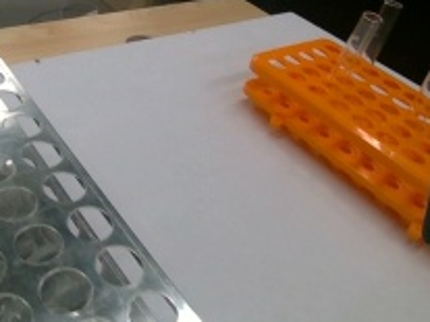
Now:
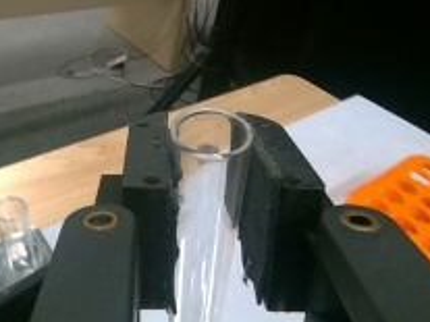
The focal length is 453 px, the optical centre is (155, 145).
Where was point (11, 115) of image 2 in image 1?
out of view
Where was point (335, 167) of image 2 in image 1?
hidden
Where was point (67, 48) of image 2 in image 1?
[39, 2]
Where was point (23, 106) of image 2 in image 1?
out of view
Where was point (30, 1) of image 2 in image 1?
out of view
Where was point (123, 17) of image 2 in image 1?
out of view
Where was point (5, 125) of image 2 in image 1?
out of view
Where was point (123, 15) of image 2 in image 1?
out of view
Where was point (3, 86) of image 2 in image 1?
out of view
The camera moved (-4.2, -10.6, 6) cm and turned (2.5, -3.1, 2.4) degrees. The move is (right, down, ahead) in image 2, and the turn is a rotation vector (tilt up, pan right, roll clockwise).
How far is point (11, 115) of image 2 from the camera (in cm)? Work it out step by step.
Match in image 1: out of view, so can't triangulate
Depth by eye: about 163.0 cm
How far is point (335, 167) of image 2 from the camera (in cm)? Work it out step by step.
Match in image 1: hidden, so can't triangulate
Depth by eye: about 45.0 cm
